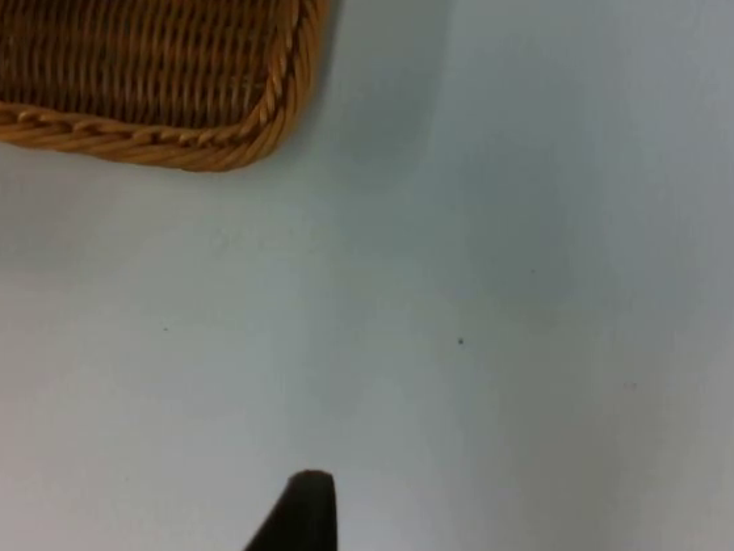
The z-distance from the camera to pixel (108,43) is 36.5cm.
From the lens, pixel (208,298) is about 35.2cm away.
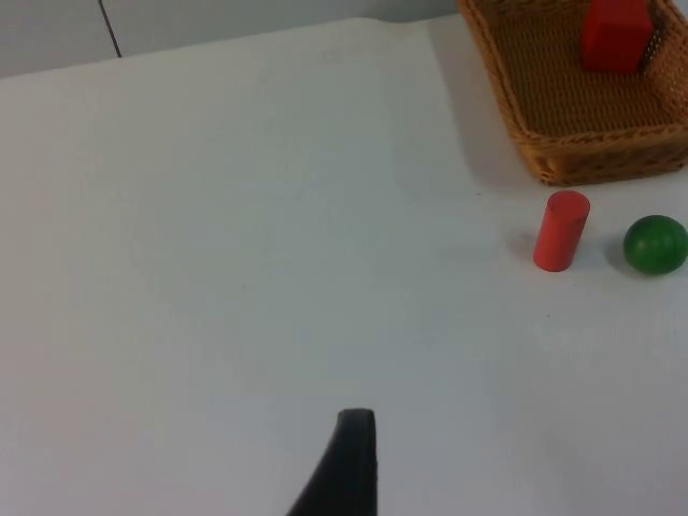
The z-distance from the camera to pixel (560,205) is 47.2cm.
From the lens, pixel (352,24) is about 74.5cm away.
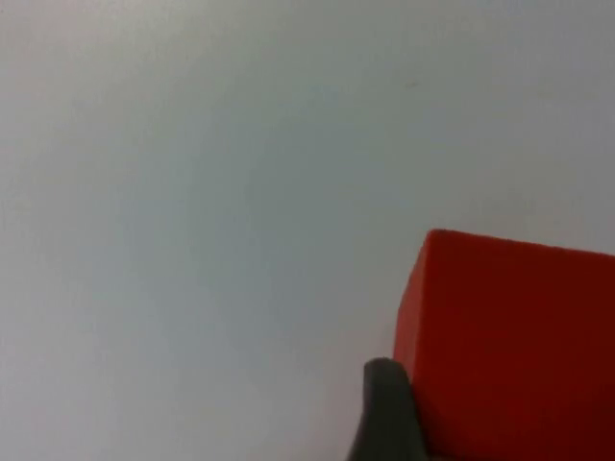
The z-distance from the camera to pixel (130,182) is 17.9cm.
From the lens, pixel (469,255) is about 11.5cm away.
